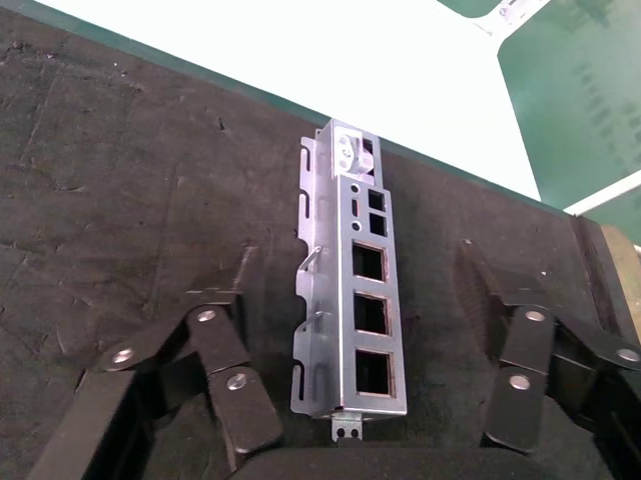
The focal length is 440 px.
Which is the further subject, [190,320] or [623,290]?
[623,290]

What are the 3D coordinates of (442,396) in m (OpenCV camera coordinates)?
(0.054, 0.069, 0.190)

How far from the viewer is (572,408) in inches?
4.35

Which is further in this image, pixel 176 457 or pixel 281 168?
pixel 281 168

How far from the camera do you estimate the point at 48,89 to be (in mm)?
154

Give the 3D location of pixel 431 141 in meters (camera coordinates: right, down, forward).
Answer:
(0.117, -0.104, 0.457)

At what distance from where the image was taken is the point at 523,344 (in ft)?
0.339

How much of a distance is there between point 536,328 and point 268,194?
114 mm

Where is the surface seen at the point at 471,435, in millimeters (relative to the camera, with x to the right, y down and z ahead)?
(67, 87, 190)

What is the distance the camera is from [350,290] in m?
0.156

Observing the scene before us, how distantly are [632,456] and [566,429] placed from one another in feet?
0.506

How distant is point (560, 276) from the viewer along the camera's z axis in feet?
0.858

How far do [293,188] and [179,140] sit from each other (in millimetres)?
50

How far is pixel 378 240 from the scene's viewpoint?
0.175 m

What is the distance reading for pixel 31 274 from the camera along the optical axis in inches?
5.06

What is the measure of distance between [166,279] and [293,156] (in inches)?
3.22

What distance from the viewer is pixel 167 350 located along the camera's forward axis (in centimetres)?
10.8

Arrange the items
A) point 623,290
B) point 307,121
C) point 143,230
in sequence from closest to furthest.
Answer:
point 143,230
point 307,121
point 623,290

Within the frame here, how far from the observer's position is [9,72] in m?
0.150

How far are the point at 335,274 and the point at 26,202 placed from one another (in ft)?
0.333

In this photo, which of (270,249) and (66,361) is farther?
(270,249)

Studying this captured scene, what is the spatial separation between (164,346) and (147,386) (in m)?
0.010

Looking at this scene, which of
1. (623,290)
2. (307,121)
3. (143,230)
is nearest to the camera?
(143,230)
